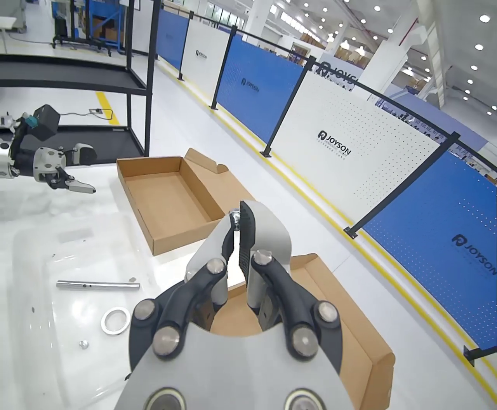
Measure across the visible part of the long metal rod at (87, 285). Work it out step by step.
Physical size ≈ 15.0 cm
Opposite edges: (56, 284), (139, 287)
Size in the image = √((139 − 56)² + (287 − 284)²) = 83 px
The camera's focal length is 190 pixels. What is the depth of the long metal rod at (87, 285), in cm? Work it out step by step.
Distance from the camera = focal length × physical size ÷ size in the image = 190 × 15.0 ÷ 83 = 34.3 cm
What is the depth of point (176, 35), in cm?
279.0
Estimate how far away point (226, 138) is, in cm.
212.7
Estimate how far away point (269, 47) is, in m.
2.13
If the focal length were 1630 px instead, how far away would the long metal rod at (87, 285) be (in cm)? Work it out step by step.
Distance from the camera = focal length × physical size ÷ size in the image = 1630 × 15.0 ÷ 83 = 294.6 cm
